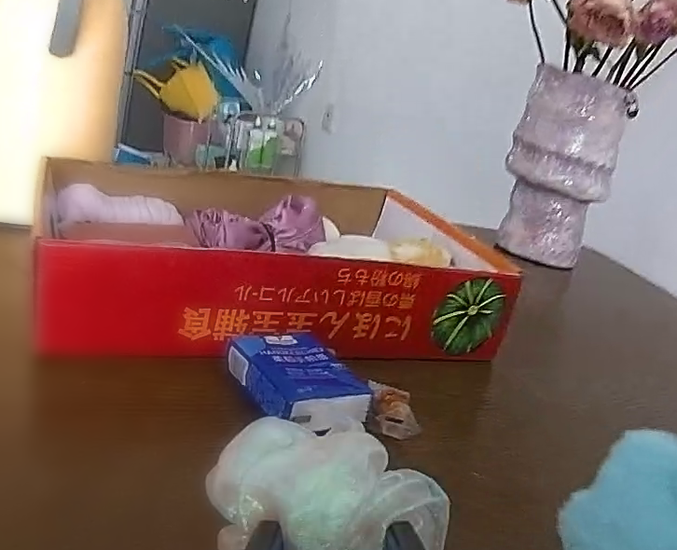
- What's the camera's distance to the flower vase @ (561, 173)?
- About 79.8 cm.
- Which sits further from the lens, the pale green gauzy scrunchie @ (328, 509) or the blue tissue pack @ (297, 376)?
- The blue tissue pack.
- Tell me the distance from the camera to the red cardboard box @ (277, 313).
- About 42.2 cm.
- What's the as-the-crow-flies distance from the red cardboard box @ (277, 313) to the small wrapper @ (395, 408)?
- About 9.4 cm.
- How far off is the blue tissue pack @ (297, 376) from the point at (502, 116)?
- About 111.3 cm.
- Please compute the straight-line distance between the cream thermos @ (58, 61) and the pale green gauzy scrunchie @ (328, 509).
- About 51.0 cm.
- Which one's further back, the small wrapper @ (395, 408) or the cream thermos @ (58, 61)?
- The cream thermos.
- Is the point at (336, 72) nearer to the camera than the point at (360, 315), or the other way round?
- The point at (360, 315).
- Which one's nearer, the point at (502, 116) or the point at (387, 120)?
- The point at (502, 116).
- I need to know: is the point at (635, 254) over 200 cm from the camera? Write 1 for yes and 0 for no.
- 0
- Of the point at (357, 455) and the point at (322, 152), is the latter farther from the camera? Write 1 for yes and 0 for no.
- 1
